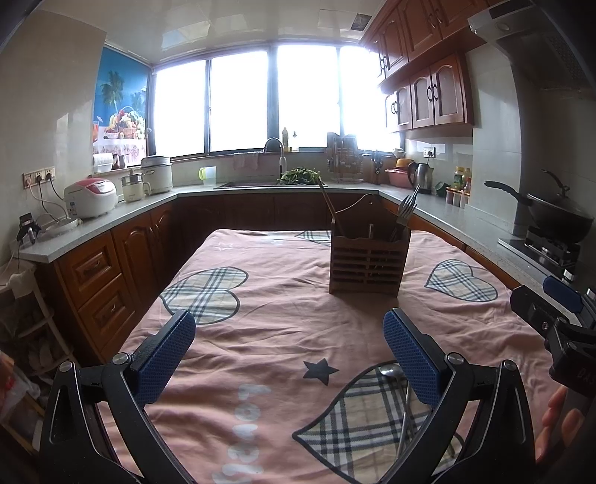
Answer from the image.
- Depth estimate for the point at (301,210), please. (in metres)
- 1.524 metres
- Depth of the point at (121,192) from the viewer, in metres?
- 1.320 metres
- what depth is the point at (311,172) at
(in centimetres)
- 168.9 centimetres
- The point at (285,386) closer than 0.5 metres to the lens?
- Yes
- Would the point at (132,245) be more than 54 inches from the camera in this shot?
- No
